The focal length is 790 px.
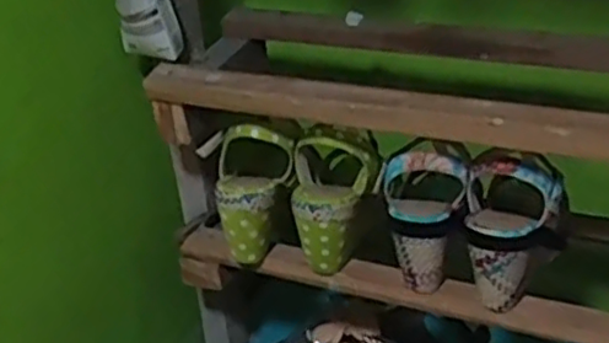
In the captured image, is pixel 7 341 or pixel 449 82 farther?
pixel 449 82

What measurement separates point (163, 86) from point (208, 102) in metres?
0.051

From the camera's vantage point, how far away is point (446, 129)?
64.9 centimetres

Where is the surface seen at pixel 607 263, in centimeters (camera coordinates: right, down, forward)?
(37.6, 11.4, 99.4)

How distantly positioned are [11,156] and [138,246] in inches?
9.47

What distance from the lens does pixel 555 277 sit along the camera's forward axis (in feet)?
3.511

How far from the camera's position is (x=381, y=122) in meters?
0.675

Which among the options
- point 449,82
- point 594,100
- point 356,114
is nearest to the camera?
point 356,114

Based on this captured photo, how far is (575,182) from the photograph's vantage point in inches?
31.76

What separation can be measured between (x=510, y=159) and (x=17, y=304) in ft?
1.564

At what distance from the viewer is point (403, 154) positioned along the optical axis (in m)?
0.729

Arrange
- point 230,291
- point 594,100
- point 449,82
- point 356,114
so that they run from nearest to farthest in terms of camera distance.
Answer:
point 356,114 < point 594,100 < point 449,82 < point 230,291

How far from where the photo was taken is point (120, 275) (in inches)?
35.53

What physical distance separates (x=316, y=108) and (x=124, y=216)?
1.011 feet

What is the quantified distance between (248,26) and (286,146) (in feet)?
0.543

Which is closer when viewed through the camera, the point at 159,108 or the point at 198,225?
the point at 159,108

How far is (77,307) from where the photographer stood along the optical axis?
84.9cm

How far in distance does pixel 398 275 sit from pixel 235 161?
0.709 ft

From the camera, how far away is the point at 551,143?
61.9cm

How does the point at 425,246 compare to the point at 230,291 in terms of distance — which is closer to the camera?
the point at 425,246

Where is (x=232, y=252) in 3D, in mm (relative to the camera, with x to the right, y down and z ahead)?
(-76, 85, 835)

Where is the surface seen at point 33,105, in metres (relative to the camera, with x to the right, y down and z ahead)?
(-0.251, -0.061, 0.732)

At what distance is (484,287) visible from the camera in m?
0.719
